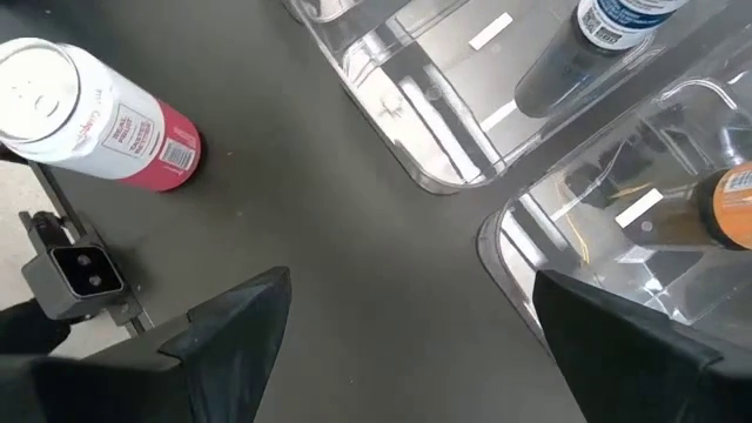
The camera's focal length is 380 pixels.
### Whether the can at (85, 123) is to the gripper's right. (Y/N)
N

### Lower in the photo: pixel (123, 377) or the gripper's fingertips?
pixel (123, 377)

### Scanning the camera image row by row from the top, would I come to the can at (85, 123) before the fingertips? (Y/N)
Y

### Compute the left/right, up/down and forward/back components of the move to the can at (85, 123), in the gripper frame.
0.165 m to the left, 0.030 m up and 0.105 m forward

